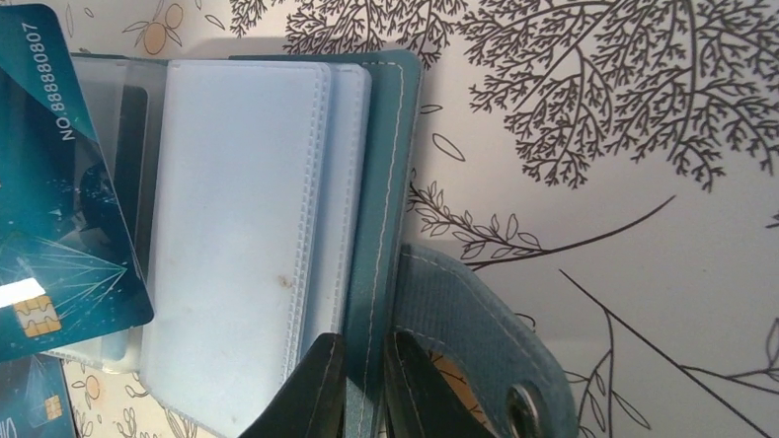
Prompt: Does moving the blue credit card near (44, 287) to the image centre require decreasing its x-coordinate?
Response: No

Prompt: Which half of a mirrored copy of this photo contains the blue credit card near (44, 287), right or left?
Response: Right

